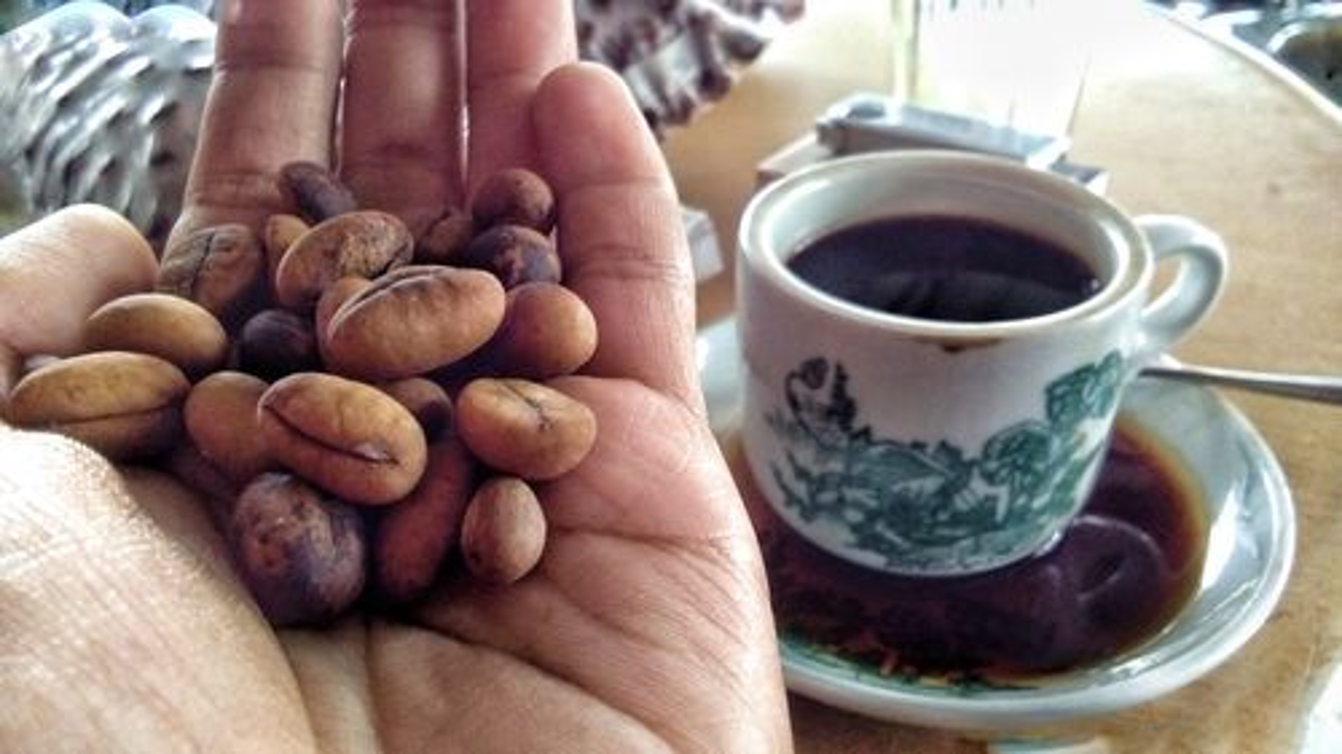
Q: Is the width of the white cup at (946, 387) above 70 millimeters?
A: Yep.
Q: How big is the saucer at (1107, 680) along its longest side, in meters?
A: 0.112 meters or so.
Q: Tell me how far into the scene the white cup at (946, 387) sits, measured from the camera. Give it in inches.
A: 18.6 inches or so.
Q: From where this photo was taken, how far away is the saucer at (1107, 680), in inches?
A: Somewhere near 18.4 inches.
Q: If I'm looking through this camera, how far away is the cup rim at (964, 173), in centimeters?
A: Looks like 52.1 centimeters.
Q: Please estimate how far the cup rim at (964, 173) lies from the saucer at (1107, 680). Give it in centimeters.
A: ~12.3 centimeters
